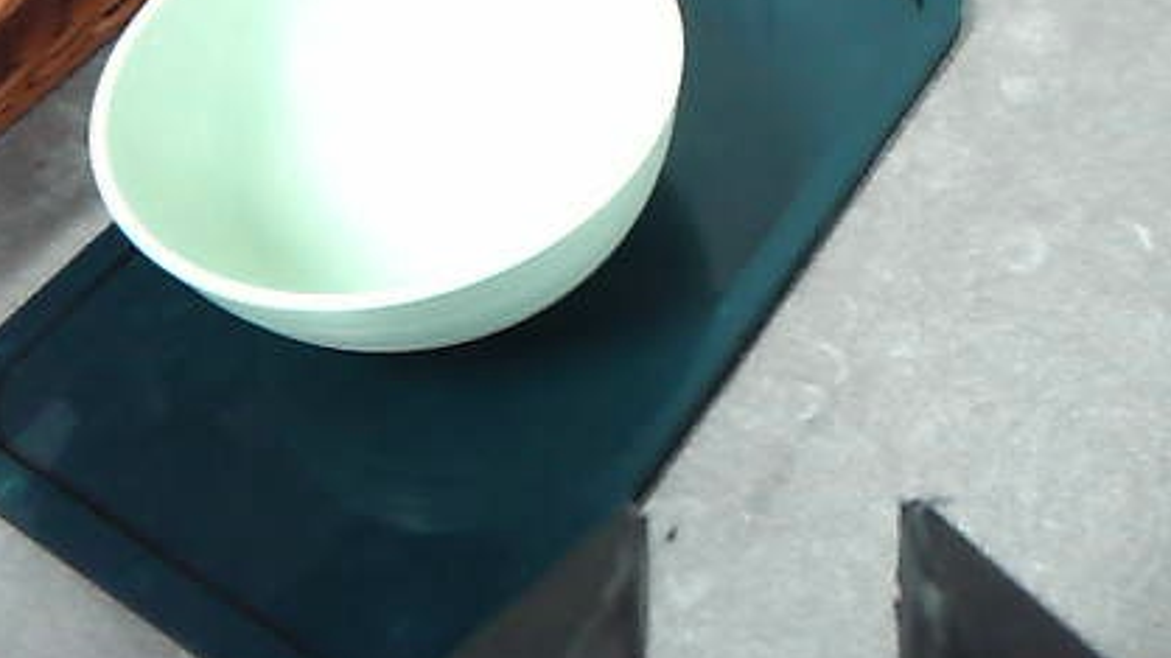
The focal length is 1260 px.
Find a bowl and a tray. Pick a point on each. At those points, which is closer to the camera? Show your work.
Bowl: pixel (382, 121), depth ≈ 33.8 cm
Tray: pixel (317, 513), depth ≈ 29.3 cm
Depths: 29.3 < 33.8
Closer: tray
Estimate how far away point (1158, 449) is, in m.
0.300
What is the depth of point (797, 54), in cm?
36.9
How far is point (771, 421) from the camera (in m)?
0.307
